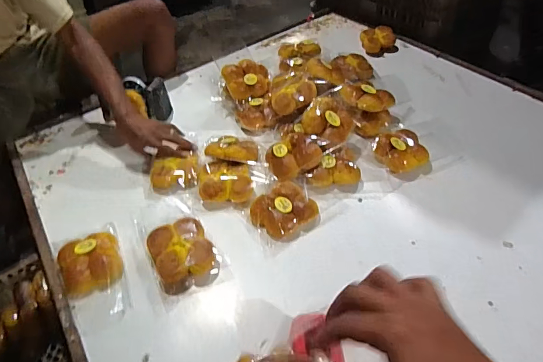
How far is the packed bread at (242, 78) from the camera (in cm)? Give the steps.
Edges: (221, 78), (269, 78)
Real size ≈ 13.0 cm
Apparent size = 269 − 221 = 48 px
Focal length ≈ 400 px
Depth = focal length × real size / apparent size = 400 × 13.0 / 48 = 108.3 cm
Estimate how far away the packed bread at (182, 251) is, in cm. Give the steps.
Edges: (178, 219), (202, 286)
Real size ≈ 13.2 cm
Apparent size = √((202 − 178)² + (286 − 219)²) = 71 px
Depth = focal length × real size / apparent size = 400 × 13.2 / 71 = 74.4 cm
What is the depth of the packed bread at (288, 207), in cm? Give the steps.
Edges: (259, 229), (301, 187)
Real size ≈ 12.0 cm
Apparent size = √((301 − 259)² + (229 − 187)²) = 59 px
Depth = focal length × real size / apparent size = 400 × 12.0 / 59 = 81.4 cm
